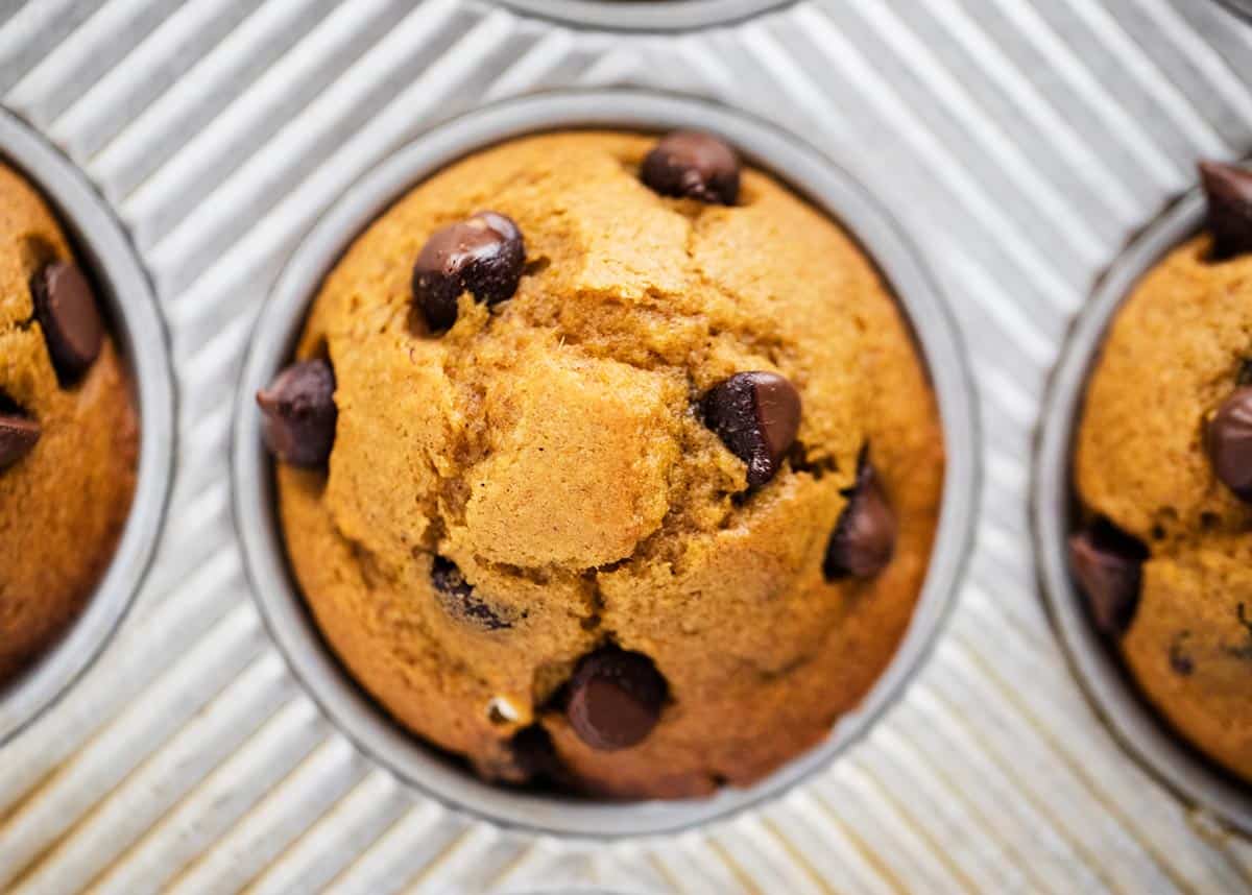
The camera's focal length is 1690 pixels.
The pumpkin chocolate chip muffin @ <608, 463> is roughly 6.3 cm across.
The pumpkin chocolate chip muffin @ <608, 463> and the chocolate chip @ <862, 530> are 2.7 cm apart.
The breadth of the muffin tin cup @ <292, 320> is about 7.8 cm.
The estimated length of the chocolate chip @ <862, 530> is 1.2 cm.
